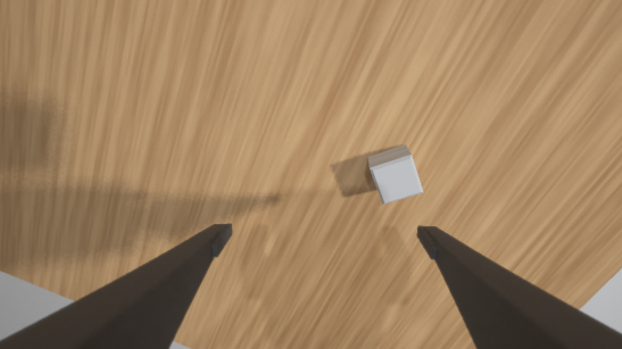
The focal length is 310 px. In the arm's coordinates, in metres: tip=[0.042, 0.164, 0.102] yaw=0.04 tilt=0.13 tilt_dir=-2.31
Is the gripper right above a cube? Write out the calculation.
Cube: at (395, 174)
Going straight down, the gripper lands at: (335, 166)
Offset right in the image: about 0.033 m
Offset up in the image: about 0.005 m, after correcting for the viewing angle (in raw pixels, the point is below the landing spot)
Image right, in the arm's axes = (cos(yaw), sin(yaw)) = (cos(0.04), sin(0.04)) = (0.999, 0.040)
Image up, in the arm's axes = (-sin(yaw), cos(yaw)) = (-0.040, 0.999)
Move = offset right * image right + offset up * image up = 0.033 * (0.999, 0.040) + 0.005 * (-0.040, 0.999) = (0.033, 0.006) m
New position = tip + move = (0.042, 0.164) + (0.033, 0.006) = (0.075, 0.170) m
Distance to move = sqrt(0.033^2 + 0.006^2) = 0.034 m
Lined up (within 0.02 m)? 0.034 >= 0.02, so no
